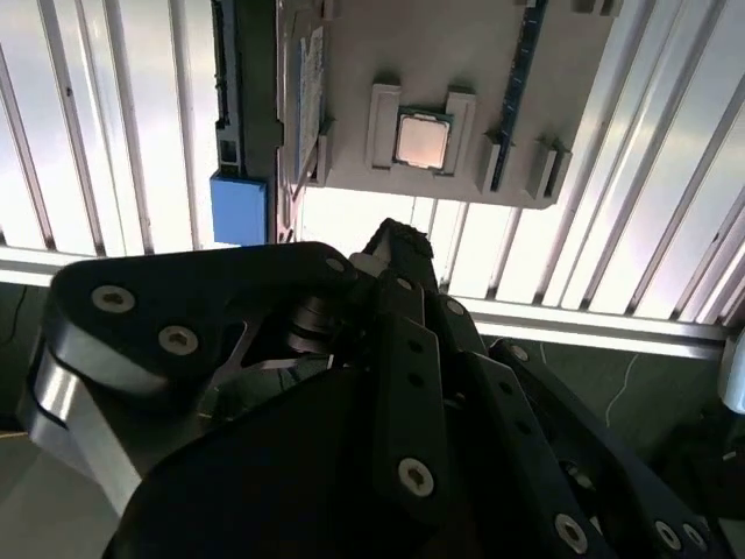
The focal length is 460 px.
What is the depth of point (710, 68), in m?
0.29
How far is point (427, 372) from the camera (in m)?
0.09
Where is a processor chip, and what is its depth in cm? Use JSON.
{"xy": [423, 134], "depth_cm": 29.7}
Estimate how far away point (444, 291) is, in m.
0.39
